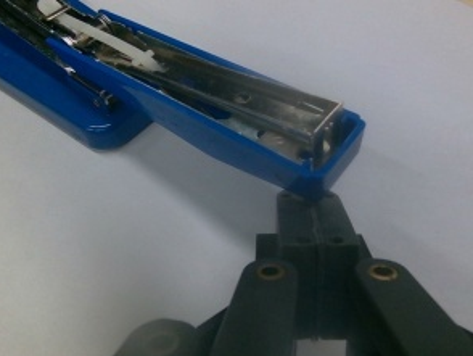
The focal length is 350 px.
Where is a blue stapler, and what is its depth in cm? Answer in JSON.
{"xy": [108, 76], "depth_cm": 11.7}
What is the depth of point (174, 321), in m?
0.059
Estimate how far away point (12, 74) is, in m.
0.142
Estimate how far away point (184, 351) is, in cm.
5.2
